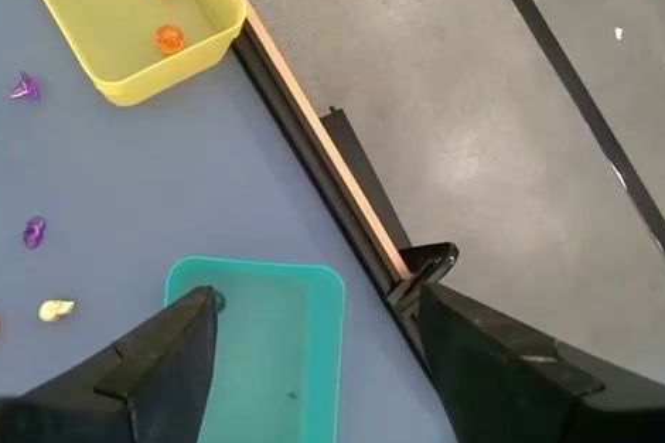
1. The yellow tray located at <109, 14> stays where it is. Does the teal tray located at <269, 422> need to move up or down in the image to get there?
up
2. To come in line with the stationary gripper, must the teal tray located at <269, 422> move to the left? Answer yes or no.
No.
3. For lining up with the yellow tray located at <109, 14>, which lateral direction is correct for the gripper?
left
